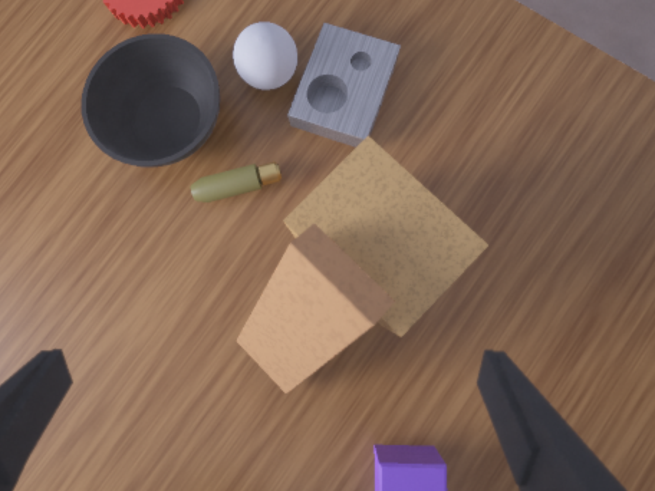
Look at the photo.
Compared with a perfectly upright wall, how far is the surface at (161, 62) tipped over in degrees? ~32°
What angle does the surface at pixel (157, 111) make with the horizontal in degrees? ~0°
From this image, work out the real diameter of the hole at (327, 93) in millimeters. ~26 millimeters
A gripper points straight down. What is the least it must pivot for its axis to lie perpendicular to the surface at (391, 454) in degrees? ~90°
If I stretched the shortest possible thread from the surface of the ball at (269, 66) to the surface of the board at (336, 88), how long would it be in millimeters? ~6 millimeters
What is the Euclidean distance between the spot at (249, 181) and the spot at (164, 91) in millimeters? ~90 millimeters
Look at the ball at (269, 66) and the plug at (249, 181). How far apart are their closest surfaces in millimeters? ~46 millimeters
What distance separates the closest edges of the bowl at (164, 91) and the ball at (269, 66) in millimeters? ~14 millimeters
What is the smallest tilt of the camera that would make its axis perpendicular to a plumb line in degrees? ~83°
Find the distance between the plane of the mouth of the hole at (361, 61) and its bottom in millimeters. ~8 millimeters
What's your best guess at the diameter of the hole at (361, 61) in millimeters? ~13 millimeters
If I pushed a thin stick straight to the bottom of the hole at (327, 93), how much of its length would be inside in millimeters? ~16 millimeters
